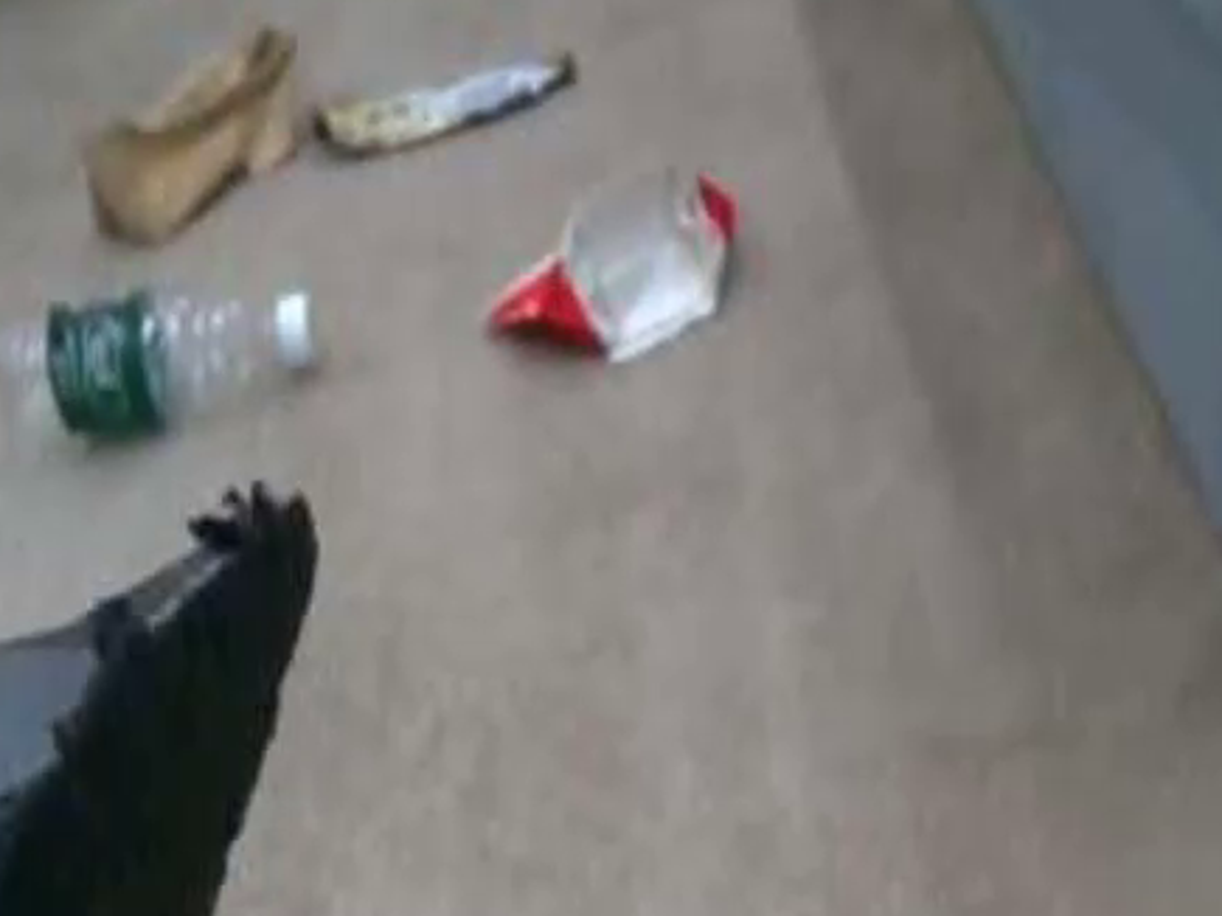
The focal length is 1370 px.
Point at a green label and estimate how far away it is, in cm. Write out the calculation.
Location: (99, 341)
Endpoints: (50, 374), (153, 363)
Apparent size = √((153 − 50)² + (374 − 363)²) = 104 px
Real size ≈ 5.7 cm
Depth = focal length × real size / apparent size = 1370 × 5.7 / 104 = 75.1 cm
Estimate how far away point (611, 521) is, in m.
0.71
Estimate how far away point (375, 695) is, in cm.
64.7
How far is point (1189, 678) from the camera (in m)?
0.58
